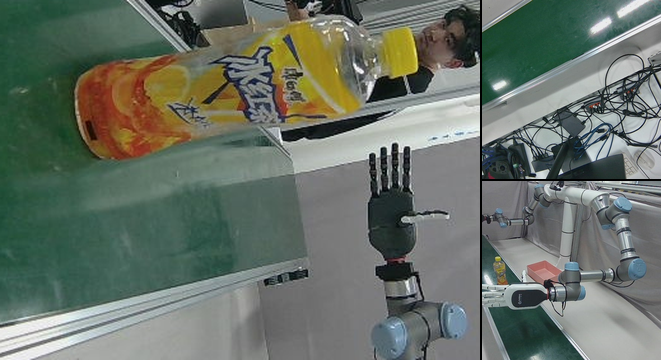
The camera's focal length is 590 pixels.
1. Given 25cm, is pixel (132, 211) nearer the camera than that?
no
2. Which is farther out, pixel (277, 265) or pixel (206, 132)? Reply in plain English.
Of pixel (277, 265) and pixel (206, 132), the one sitting further away is pixel (277, 265).
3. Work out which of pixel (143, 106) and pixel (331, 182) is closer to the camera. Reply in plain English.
Between pixel (143, 106) and pixel (331, 182), the one closer to the camera is pixel (143, 106).
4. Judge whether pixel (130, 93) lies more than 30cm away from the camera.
yes
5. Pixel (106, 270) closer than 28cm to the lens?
no
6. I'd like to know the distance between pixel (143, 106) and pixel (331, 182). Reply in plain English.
The segment joining pixel (143, 106) and pixel (331, 182) has a length of 147.3cm.
